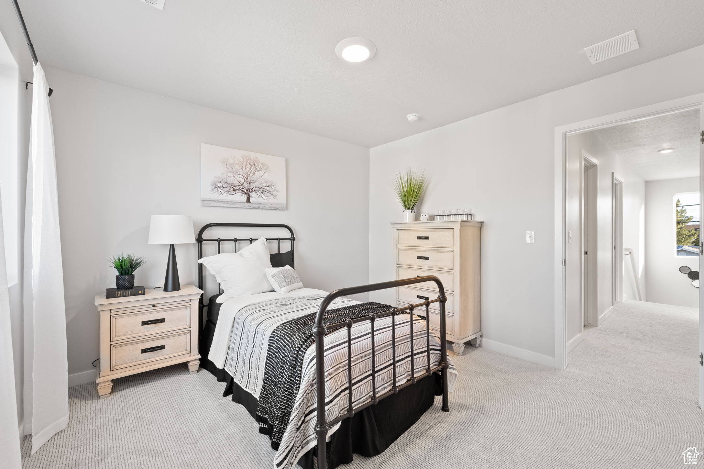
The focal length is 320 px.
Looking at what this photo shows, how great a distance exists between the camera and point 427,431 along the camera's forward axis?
1.98m

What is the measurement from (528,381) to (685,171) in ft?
20.4

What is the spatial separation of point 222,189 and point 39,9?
1.76 m

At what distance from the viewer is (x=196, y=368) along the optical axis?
2.82 m

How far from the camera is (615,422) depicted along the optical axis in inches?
81.4

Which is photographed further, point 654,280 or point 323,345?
point 654,280

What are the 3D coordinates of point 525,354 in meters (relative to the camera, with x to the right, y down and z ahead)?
(1.69, 1.17, 3.13)

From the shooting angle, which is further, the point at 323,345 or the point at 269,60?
the point at 269,60

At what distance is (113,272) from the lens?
2773 millimetres

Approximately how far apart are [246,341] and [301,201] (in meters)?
2.12

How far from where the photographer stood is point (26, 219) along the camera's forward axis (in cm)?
191

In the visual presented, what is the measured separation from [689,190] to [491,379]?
6.84 meters

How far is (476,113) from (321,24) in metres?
2.11

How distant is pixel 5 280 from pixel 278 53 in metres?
2.00

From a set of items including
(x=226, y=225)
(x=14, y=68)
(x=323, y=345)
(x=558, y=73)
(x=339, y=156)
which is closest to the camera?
(x=323, y=345)

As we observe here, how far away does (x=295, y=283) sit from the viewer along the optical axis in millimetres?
3219

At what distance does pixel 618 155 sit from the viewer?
498 centimetres

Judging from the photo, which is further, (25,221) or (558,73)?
(558,73)

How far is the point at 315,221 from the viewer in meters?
4.15

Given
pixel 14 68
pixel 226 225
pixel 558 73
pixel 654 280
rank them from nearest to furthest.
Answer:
pixel 14 68 < pixel 558 73 < pixel 226 225 < pixel 654 280

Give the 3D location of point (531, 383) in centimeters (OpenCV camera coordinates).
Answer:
(147, 122, 263)

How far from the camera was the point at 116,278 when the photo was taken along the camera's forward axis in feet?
8.48

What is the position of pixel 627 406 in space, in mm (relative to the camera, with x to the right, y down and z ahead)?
(1939, 1211, 2266)
